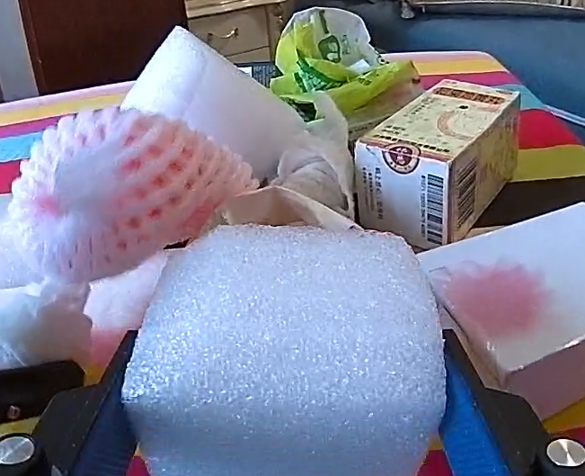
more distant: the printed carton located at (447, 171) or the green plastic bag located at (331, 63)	The green plastic bag.
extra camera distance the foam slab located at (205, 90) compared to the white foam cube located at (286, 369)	14 centimetres.
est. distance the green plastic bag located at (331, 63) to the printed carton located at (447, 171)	12 centimetres.
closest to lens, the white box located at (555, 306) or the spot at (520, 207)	The white box located at (555, 306).
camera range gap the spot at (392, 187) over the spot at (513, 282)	7 centimetres.
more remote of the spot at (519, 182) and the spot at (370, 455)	The spot at (519, 182).
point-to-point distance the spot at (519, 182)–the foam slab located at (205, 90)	19 centimetres.
